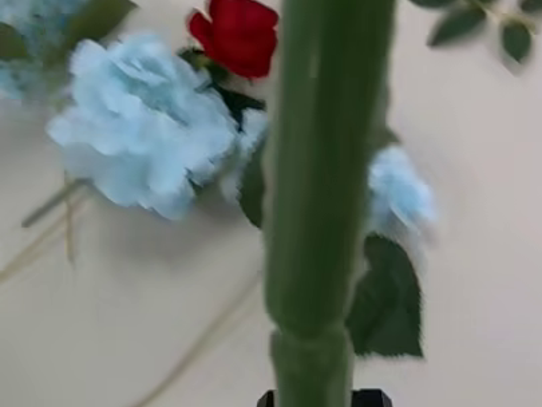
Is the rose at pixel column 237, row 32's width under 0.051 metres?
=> no
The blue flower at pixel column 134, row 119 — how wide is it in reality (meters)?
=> 0.153
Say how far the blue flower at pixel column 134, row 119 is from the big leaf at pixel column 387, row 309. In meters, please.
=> 0.241
